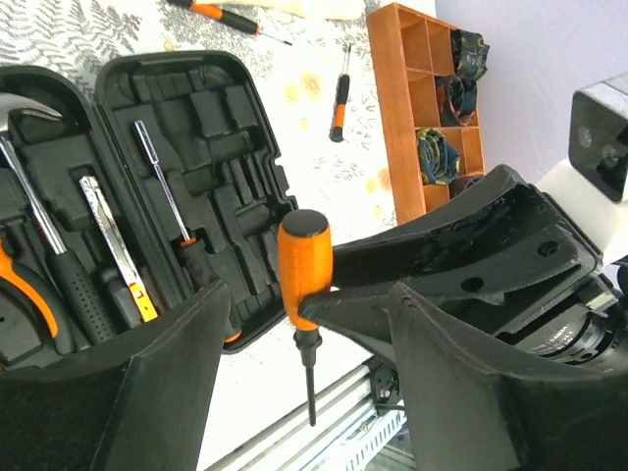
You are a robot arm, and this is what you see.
Of two statements, 'the black grip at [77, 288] is left of the centre' and 'the black grip is right of the centre', which is true, the second or the first?
A. the first B. the second

A

Trimming one side off the image so that the black grip stays in, which side goes, the right or left?
A. right B. left

A

